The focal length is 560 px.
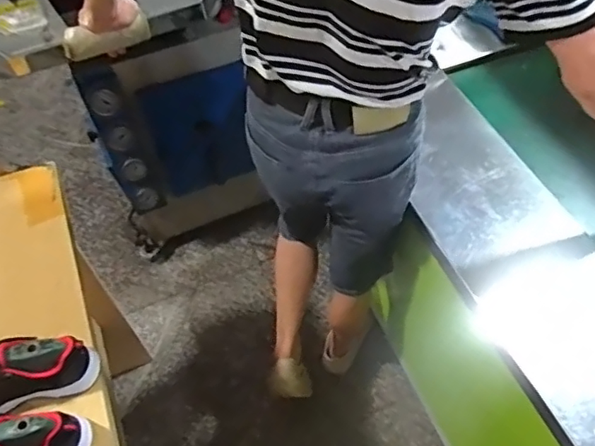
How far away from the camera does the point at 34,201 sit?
1.016 meters

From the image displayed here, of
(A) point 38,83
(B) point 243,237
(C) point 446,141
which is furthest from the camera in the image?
(A) point 38,83

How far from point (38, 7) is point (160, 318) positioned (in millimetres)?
931

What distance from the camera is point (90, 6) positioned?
0.982 metres

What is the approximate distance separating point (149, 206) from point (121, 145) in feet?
0.696

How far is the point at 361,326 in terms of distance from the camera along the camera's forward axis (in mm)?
1558

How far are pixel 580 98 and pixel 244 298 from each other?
47.71 inches

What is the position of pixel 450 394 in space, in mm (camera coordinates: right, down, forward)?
(409, 457, 1444)

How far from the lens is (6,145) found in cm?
231.1

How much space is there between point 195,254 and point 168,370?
422 millimetres

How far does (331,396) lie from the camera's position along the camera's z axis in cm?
146.2

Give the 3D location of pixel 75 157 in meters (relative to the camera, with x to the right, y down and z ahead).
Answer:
(-0.851, -0.245, 2.253)

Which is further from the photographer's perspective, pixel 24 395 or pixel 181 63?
pixel 181 63

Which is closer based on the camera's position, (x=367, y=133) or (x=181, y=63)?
(x=367, y=133)

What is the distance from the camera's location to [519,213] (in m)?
0.987

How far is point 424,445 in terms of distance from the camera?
1382 mm

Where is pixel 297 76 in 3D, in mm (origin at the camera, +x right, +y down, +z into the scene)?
(2, -199, 790)

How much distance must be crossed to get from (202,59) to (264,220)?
680 mm

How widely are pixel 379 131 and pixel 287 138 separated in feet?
0.467

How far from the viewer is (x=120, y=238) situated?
1.954 m

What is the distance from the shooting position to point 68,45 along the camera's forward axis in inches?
42.32

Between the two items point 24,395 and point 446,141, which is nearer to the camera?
point 24,395

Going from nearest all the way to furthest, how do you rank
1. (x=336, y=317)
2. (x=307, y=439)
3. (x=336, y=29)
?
(x=336, y=29) < (x=307, y=439) < (x=336, y=317)
